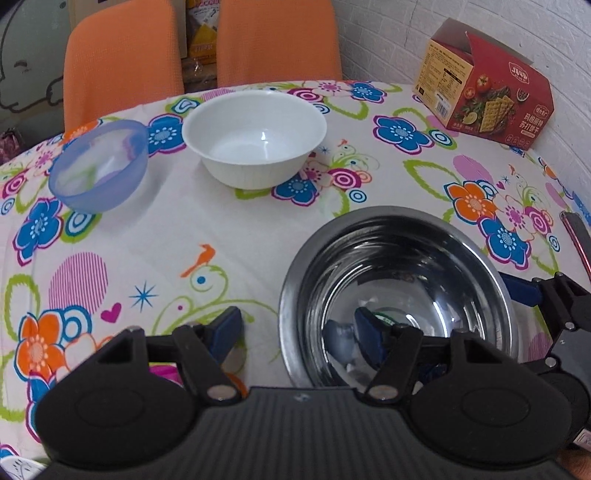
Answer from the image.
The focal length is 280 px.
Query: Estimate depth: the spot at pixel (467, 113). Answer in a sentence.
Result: The z-distance from the camera to the spot at pixel (467, 113) is 12 inches.
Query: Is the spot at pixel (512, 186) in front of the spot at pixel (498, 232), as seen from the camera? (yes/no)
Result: no
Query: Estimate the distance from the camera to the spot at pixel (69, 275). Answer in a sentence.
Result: The spot at pixel (69, 275) appears at a camera distance of 6 inches.
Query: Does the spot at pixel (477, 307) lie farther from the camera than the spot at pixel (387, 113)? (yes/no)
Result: no
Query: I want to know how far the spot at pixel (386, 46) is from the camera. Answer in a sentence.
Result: The distance between the lens and the spot at pixel (386, 46) is 26 inches.
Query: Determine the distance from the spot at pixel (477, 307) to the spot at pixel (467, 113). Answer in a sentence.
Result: Between the spot at pixel (477, 307) and the spot at pixel (467, 113), the distance is 12 inches.
